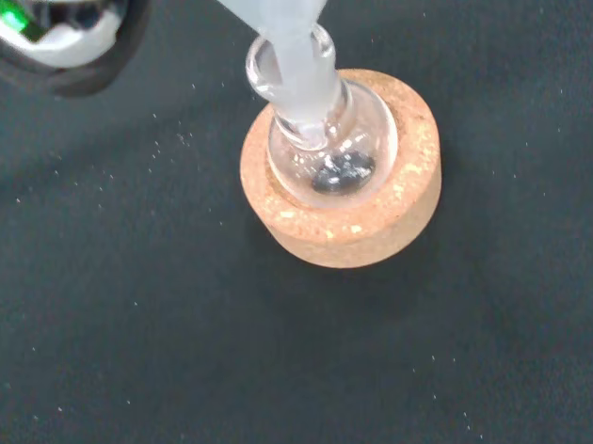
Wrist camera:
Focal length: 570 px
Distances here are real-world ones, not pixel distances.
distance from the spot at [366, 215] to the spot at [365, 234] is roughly 0.7 cm
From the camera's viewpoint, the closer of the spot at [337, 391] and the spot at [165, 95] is the spot at [337, 391].
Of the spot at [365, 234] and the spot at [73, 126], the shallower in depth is the spot at [365, 234].
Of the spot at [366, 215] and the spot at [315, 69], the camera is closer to the spot at [315, 69].
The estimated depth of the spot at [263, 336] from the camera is 23.0 cm.
